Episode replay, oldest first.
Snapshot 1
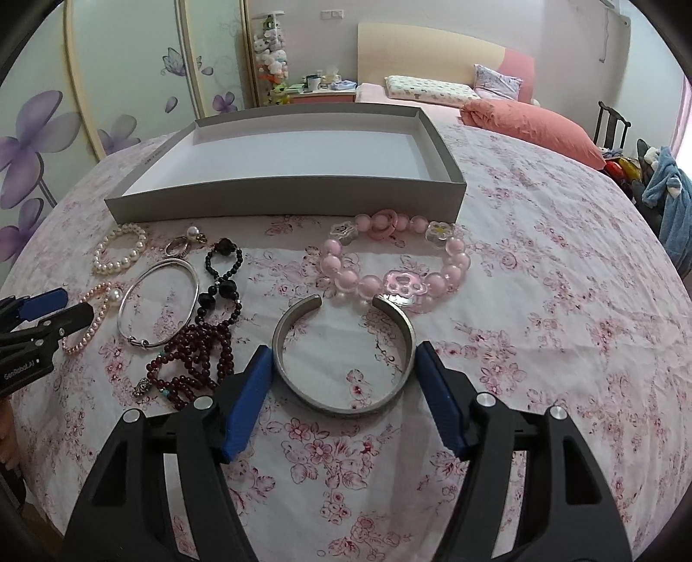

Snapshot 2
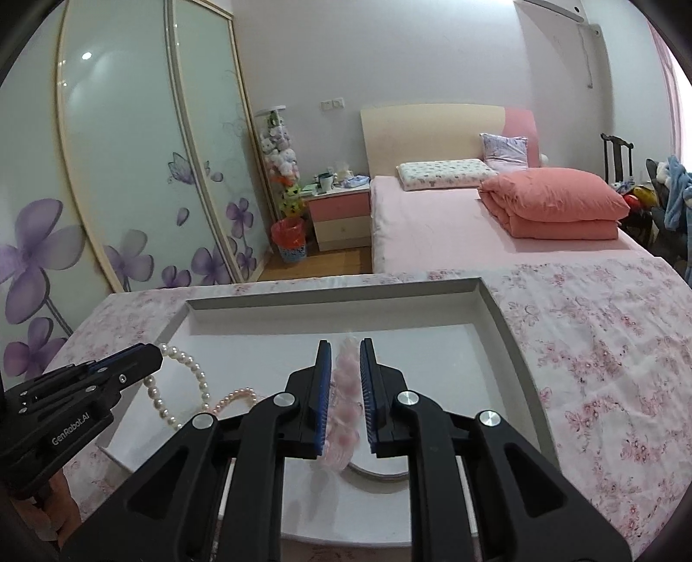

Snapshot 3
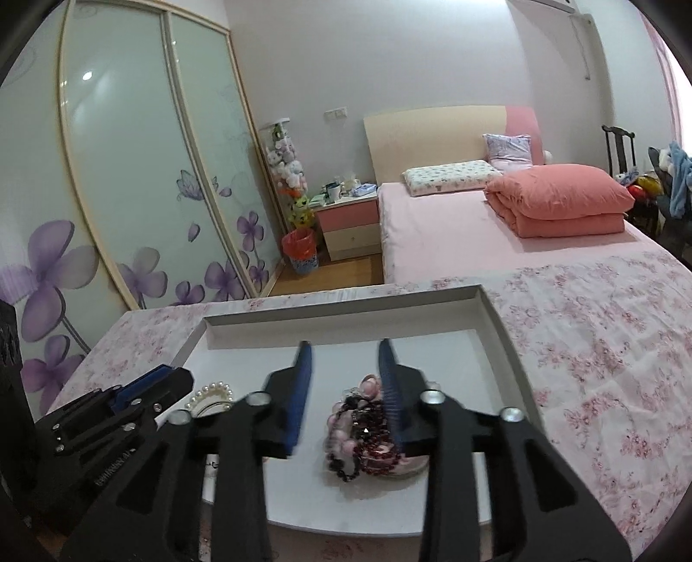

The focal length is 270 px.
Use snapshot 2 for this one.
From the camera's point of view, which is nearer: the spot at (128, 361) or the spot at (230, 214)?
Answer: The spot at (128, 361)
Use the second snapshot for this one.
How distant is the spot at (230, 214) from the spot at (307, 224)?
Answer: 64.3 cm
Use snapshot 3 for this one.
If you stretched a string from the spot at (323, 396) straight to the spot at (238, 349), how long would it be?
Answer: 13.2 cm
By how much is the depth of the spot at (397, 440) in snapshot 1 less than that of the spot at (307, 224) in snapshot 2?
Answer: 195.6 cm
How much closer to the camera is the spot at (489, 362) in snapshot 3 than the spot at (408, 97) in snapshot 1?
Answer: 118.5 cm
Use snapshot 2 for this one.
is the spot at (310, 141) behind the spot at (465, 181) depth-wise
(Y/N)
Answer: Y
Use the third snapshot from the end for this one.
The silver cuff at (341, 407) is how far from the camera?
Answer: 10.9 cm
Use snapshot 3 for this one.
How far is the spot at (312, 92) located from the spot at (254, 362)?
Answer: 214.4 cm
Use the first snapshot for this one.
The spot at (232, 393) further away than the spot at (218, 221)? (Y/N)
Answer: N
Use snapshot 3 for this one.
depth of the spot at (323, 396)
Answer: 21.2 cm
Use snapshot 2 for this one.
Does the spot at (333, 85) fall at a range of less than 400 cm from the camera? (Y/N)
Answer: Y
